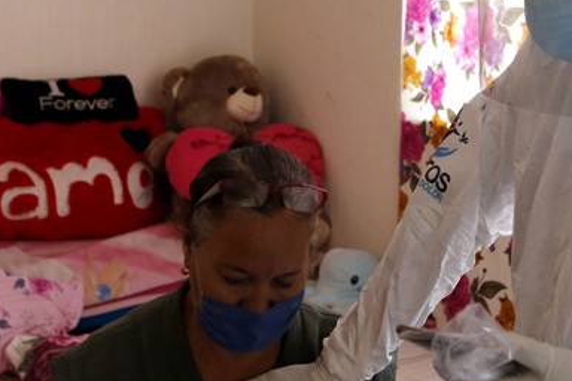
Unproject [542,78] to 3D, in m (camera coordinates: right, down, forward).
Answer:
(0.34, -0.15, 1.24)

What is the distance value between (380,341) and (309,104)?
1807 mm

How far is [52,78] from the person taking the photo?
3.01 m

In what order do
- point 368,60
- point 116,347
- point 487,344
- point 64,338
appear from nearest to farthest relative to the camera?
point 487,344
point 116,347
point 64,338
point 368,60

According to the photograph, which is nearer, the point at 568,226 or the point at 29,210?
the point at 568,226

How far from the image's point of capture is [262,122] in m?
3.13

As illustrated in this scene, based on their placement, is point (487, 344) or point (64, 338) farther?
point (64, 338)

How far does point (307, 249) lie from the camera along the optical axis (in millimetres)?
1321

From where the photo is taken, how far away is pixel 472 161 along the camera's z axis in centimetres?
135

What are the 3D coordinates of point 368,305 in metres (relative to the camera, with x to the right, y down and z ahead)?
(0.12, 0.16, 1.36)

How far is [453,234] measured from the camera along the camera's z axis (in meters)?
1.35

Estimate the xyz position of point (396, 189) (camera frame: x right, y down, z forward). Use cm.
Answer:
(31, 0, 269)

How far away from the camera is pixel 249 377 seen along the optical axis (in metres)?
1.33

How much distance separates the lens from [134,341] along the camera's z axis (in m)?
1.32

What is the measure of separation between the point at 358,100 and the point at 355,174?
0.73 feet

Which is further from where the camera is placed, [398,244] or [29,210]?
[29,210]

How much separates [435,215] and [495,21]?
0.31m

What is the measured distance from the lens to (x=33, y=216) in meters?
2.79

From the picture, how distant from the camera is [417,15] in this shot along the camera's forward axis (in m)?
2.53

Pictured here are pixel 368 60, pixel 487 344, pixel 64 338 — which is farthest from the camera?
pixel 368 60

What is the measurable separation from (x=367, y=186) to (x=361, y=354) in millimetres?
1523

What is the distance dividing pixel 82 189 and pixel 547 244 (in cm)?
187

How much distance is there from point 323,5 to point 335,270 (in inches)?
32.5
